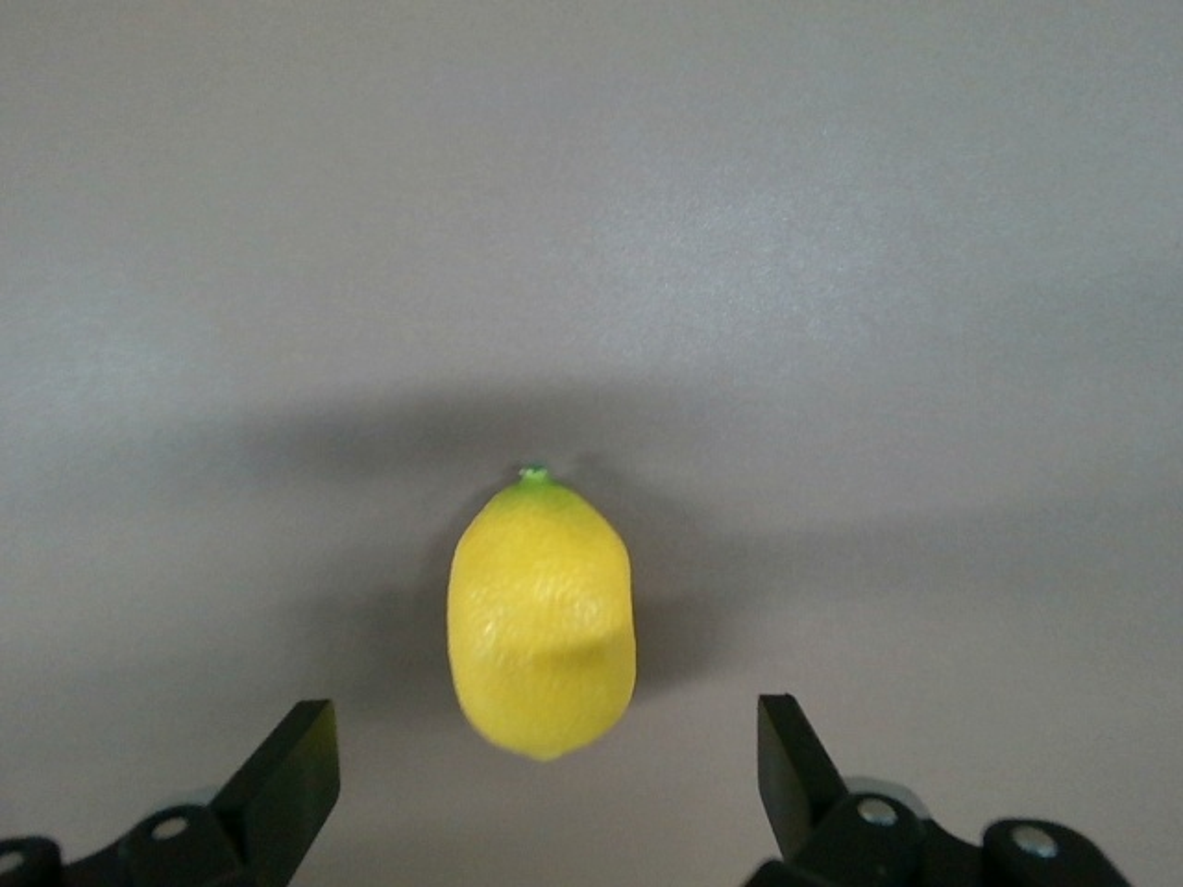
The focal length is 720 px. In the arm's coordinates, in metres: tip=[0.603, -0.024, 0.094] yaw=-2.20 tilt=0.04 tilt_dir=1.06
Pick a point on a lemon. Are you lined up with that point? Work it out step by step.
Lemon: at (540, 586)
Where the gripper would land: (561, 638)
Gap right in the image: about -0.007 m
Gap up in the image: about 0.015 m
Image right, in the arm's axes = (cos(yaw), sin(yaw)) = (cos(-2.20), sin(-2.20)) = (-0.589, -0.808)
Image up, in the arm's axes = (-sin(yaw), cos(yaw)) = (0.808, -0.589)
Move = gap right * image right + gap up * image up = -0.007 * (-0.589, -0.808) + 0.015 * (0.808, -0.589) = (0.016, -0.003) m
Target = tip + move = (0.603, -0.024) + (0.016, -0.003) = (0.619, -0.027) m
Distance to move = sqrt(0.016^2 + (-0.003)^2) = 0.016 m
Lined up (within 0.02 m)? 0.016 < 0.02, so yes
